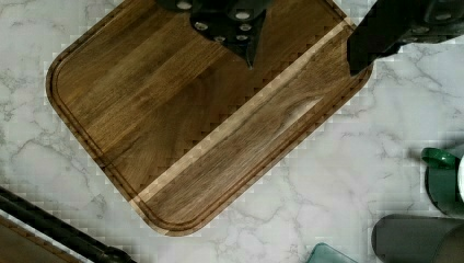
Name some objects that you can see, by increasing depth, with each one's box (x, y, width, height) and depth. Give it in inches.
1. black metal bar: [0, 186, 135, 77]; 15.0 in
2. wooden cutting board: [0, 216, 81, 47]; 16.3 in
3. teal glass object: [421, 148, 39, 21]; 16.8 in
4. green mug: [421, 148, 43, 69]; 17.1 in
5. wooden cutting board: [46, 0, 325, 236]; 18.2 in

